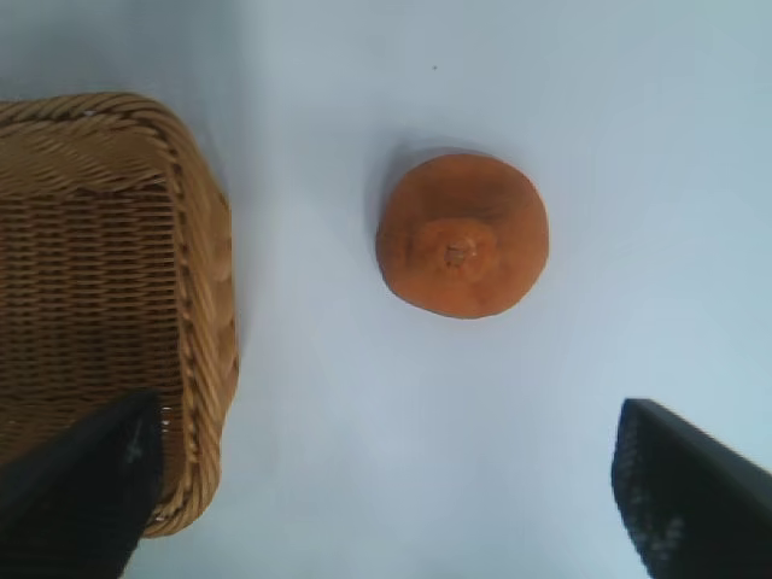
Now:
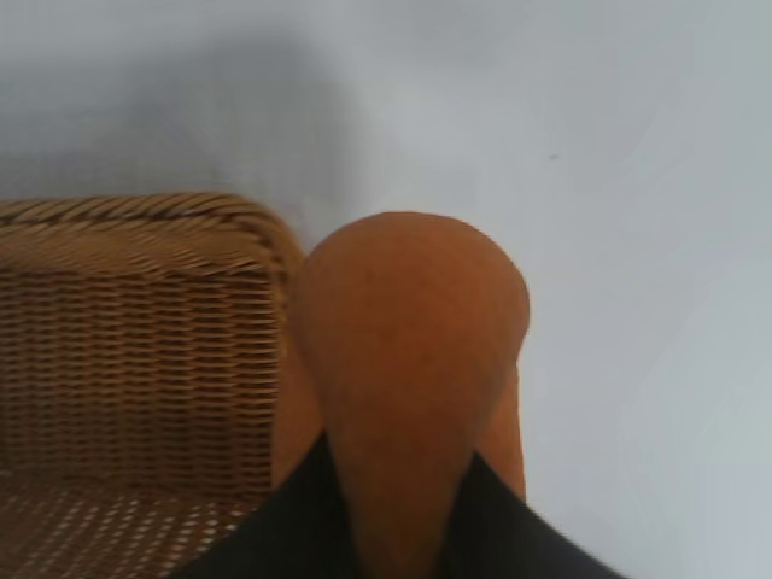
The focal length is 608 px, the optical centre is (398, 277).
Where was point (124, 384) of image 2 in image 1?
[39, 302]
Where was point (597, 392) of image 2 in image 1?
hidden
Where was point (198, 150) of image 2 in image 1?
[102, 74]
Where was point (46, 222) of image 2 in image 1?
out of view
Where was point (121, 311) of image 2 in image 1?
[33, 232]
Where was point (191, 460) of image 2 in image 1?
[107, 368]
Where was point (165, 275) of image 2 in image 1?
[75, 193]
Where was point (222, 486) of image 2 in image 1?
[138, 390]
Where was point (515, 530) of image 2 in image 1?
on the gripper
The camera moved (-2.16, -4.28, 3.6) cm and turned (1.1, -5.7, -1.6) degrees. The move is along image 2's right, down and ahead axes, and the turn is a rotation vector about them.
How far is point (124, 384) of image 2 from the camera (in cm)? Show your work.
In image 1: (39, 302)
Lens distortion: small
Corrected for the turn = (39, 302) rotated by (-1.1, 5.7, 1.6) degrees = (115, 303)
Disparity in y = 303 - 384 = -81 px
Pixels from centre = 303 - 277 = 26 px
Depth = (focal length * move down - pixels from centre * move ahead) / disparity = (608 * (-4.28) - 26 * 3.6) / (-81) = (-2602.24 - 93.6) / (-81) = -2695.84 / (-81) = 33.3 cm
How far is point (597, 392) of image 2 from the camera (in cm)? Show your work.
In image 1: hidden, so can't triangulate
Estimated depth: about 28.4 cm
